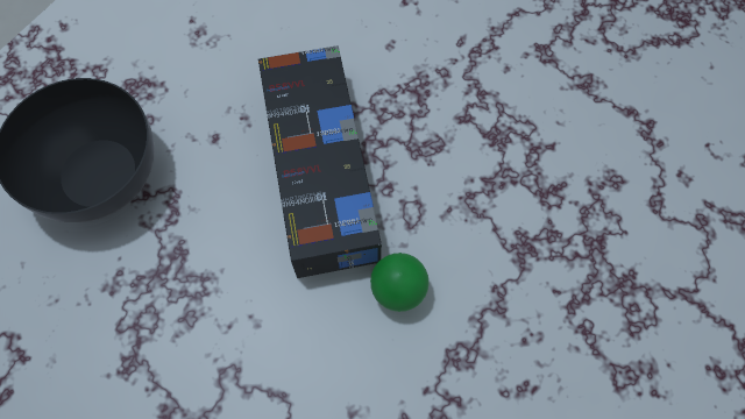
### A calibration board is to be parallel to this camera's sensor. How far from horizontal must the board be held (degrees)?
22°.

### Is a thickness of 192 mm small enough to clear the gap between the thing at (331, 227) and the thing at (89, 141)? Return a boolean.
False

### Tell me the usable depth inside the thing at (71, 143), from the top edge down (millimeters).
68 mm.

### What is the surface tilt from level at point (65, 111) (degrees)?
65°.

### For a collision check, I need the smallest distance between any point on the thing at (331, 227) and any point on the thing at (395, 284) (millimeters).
5 mm.

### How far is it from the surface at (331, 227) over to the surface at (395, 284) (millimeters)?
81 mm.

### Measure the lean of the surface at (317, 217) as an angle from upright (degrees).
90°.

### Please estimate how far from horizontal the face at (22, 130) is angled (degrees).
78°.

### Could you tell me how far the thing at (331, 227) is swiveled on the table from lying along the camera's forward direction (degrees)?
12°.

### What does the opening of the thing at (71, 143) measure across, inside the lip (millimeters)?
144 mm.

